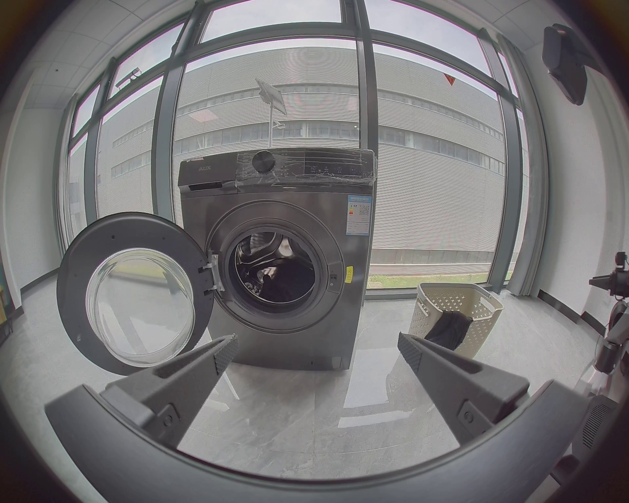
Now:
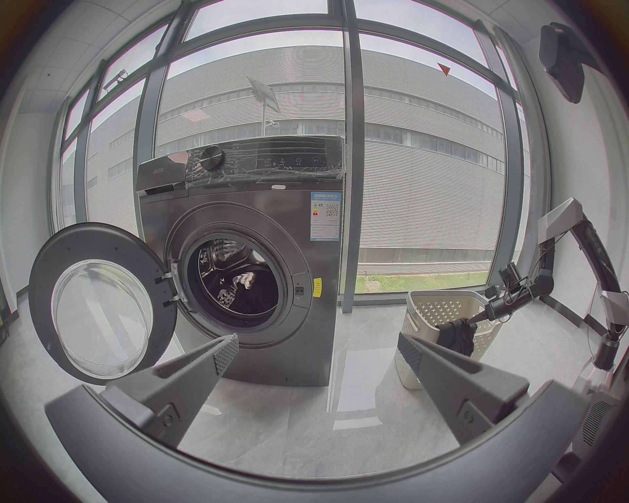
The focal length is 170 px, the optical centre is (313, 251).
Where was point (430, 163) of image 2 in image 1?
[436, 168]
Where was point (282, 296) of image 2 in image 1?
[318, 282]
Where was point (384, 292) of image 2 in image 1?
[392, 288]
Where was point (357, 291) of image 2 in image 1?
[368, 286]
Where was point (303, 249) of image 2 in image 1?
[339, 241]
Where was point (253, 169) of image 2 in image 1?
[300, 173]
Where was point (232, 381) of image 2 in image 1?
[257, 367]
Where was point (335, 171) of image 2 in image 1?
[368, 179]
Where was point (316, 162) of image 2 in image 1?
[353, 171]
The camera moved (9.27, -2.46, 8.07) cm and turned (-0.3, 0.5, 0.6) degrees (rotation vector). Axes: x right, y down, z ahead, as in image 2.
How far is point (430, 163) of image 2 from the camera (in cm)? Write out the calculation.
In image 1: (436, 168)
Lens distortion: too large to triangulate
Depth ≈ 90.2 cm
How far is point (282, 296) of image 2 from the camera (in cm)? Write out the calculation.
In image 1: (318, 282)
Lens distortion: small
With the camera's turn undone = (318, 282) rotated by (0.3, -0.5, -0.6) degrees = (317, 281)
Parallax in x = 317 - 282 = 35 px
Pixels from centre = 317 - 313 = 4 px
Depth = (focal length × move right - pixels from centre × move ahead) / parallax = (170 × 9.27 - 4 × 8.07) / 35 = (1575.9 - 32.28) / 35 = 1543.62 / 35 = 44.1 cm
